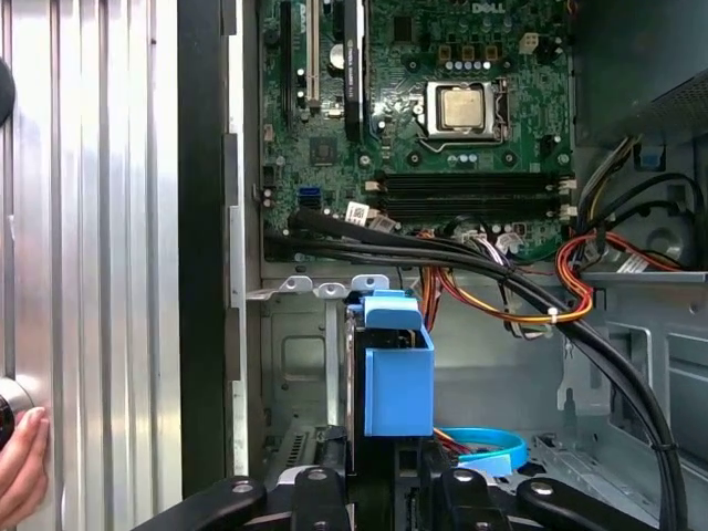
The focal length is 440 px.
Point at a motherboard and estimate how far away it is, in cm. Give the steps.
Location: (416, 115)
Endpoints: (262, 129), (570, 129)
Apparent size = 570 - 262 = 308 px
True size ≈ 24.2 cm
Depth = focal length · true size / apparent size = 440 · 24.2 / 308 = 34.6 cm
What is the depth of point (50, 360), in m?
0.35
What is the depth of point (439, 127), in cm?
33.9
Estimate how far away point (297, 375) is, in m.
0.35
